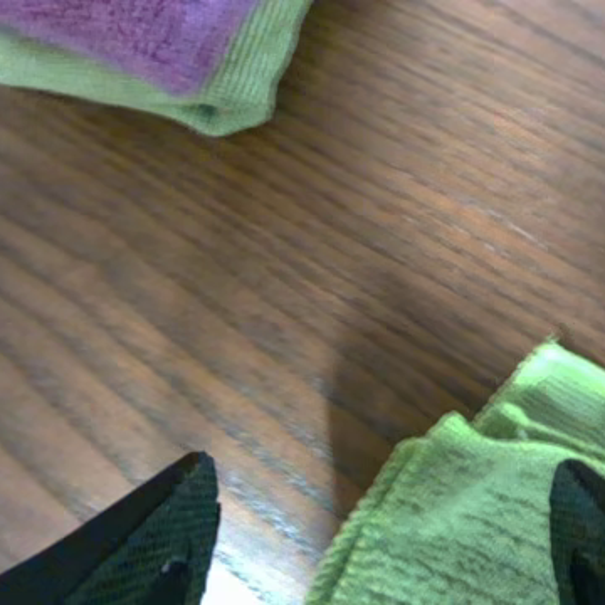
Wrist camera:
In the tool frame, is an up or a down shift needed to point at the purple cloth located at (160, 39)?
up

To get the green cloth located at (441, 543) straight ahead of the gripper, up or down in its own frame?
down

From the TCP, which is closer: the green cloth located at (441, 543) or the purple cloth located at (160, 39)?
green cloth

